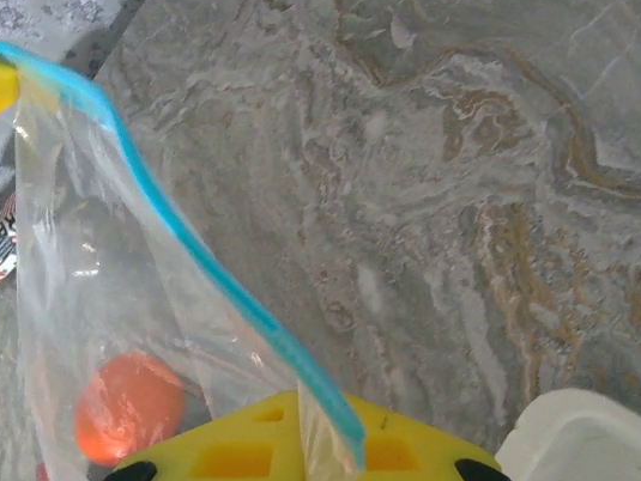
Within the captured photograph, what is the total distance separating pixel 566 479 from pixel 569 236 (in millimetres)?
115

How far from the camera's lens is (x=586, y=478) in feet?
0.699

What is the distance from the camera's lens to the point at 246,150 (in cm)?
37.3

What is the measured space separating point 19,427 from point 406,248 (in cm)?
39.9

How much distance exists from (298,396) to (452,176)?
0.739 feet

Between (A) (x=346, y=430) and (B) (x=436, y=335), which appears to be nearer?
(A) (x=346, y=430)

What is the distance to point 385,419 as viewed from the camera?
0.077 meters

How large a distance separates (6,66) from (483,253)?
25.1 cm

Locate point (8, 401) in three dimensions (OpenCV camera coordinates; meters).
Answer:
(-0.305, 0.158, 0.443)

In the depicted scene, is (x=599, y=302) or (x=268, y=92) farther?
(x=268, y=92)

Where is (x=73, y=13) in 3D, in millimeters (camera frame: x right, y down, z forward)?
(-290, -267, 530)

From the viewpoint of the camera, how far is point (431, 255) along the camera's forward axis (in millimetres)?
275

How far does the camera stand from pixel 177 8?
47.7 cm

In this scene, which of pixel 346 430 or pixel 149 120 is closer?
pixel 346 430

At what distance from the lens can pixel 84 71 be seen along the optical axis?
1.878 feet

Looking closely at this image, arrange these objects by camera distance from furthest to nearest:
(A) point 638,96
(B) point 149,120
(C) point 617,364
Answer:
1. (B) point 149,120
2. (A) point 638,96
3. (C) point 617,364

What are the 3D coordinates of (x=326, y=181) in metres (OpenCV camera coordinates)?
(0.004, -0.041, 0.326)

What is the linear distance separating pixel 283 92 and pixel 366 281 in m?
0.172

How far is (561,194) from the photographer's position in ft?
0.819

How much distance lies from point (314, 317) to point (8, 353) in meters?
0.361

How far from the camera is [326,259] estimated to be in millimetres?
309

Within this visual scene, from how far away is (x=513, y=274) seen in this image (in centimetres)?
25.1

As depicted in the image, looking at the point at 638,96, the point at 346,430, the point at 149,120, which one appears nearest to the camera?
the point at 346,430
